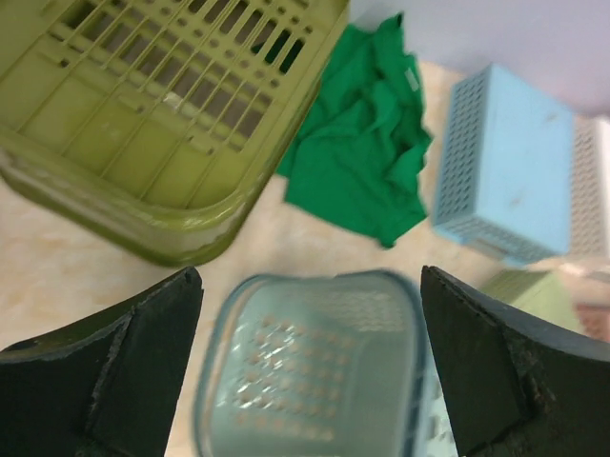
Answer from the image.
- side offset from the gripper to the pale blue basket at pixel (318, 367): right 0.01 m
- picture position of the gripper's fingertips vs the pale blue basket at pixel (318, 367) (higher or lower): higher
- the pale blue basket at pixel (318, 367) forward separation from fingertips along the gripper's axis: 0.09 m
